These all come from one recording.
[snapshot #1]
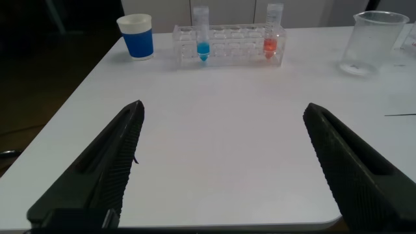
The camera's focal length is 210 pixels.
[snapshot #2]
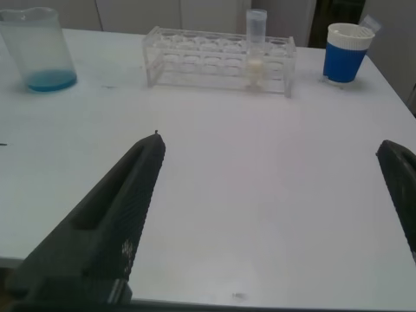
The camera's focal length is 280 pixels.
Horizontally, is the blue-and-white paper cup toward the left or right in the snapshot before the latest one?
left

